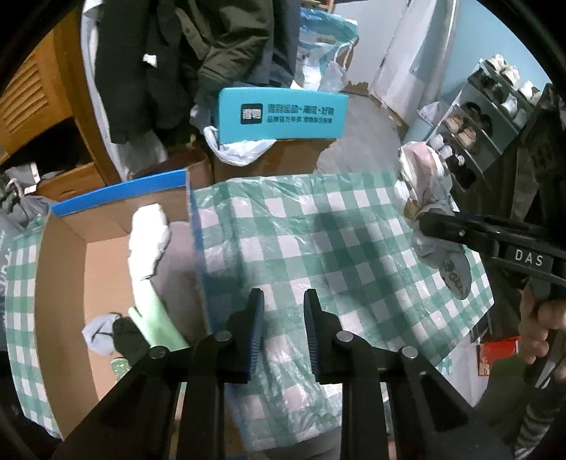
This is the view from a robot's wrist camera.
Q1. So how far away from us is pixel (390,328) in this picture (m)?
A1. 0.293 metres

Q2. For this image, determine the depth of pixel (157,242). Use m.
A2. 0.231 metres

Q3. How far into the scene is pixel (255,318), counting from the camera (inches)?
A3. 3.7 inches

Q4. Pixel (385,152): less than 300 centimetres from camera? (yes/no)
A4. yes

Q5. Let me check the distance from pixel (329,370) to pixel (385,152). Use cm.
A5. 136.6 centimetres

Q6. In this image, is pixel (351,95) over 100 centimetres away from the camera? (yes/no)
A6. yes

